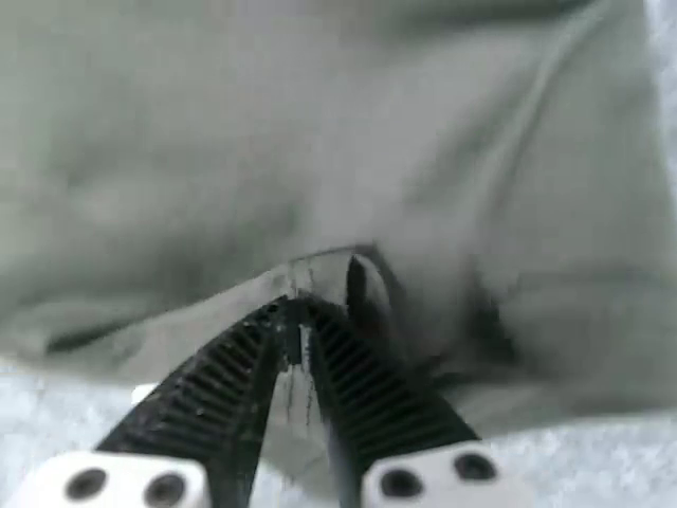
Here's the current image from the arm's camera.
**Question:** Length of the straight line joining the spot at (361,166) and the spot at (285,217), in cm?
**Answer:** 2.7 cm

**Question:** The spot at (140,474) is it farther from camera than the spot at (422,197)? Answer yes or no.
**Answer:** No

**Question:** Say which is more distant from the camera: the spot at (361,166) or the spot at (605,474).
**Answer:** The spot at (605,474)

